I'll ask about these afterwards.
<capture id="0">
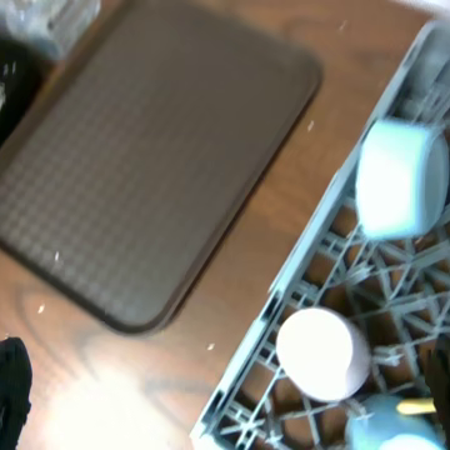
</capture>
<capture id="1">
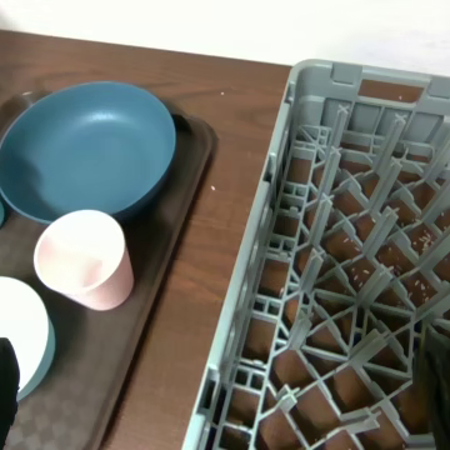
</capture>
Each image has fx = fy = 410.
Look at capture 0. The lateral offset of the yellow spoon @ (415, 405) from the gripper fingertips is 16.8 centimetres right.
